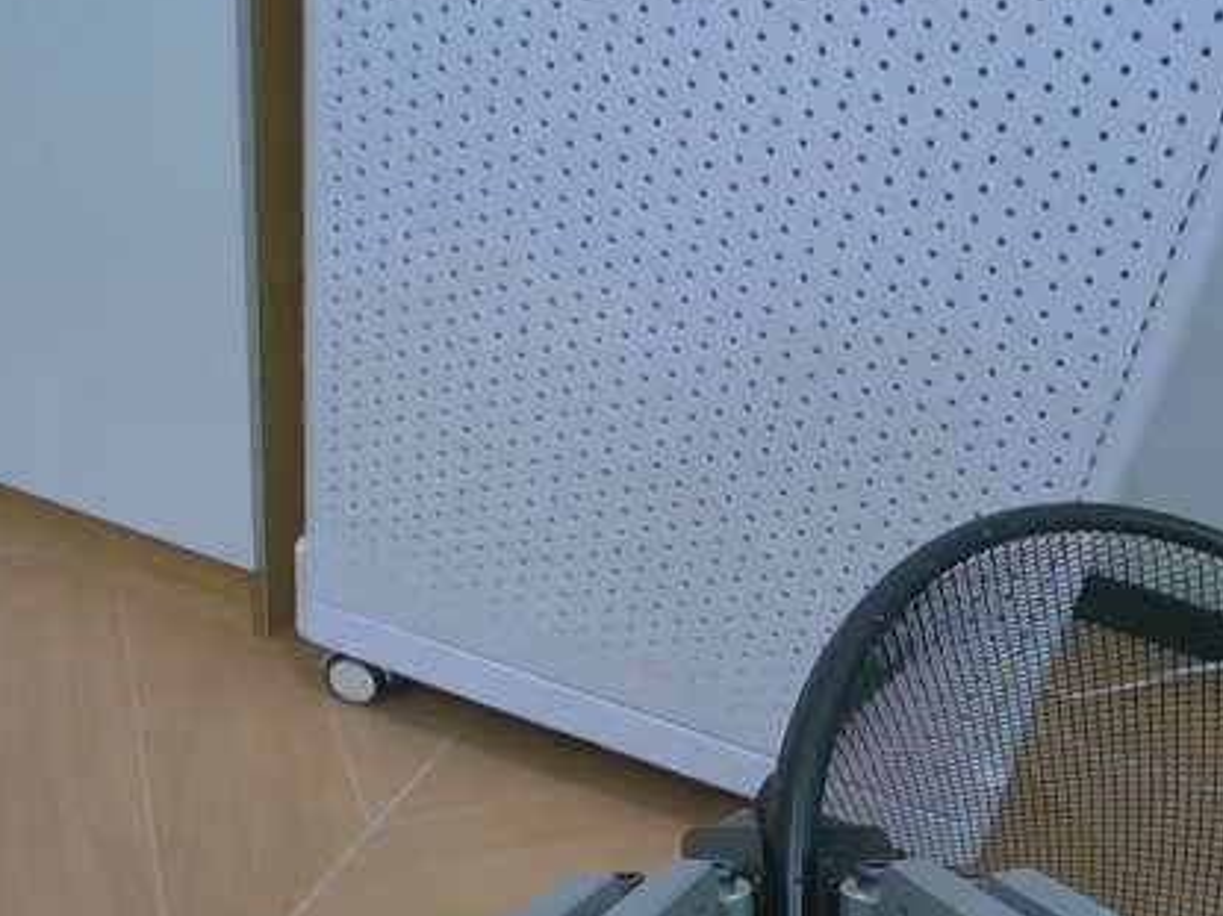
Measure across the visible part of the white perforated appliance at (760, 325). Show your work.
Physical span ≈ 55.9 cm
Opposite edges: (307, 325), (1177, 325)
Span in the image = 1177 - 307 = 870 px
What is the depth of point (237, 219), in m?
0.809
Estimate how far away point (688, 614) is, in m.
0.810
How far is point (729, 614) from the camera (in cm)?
79.9
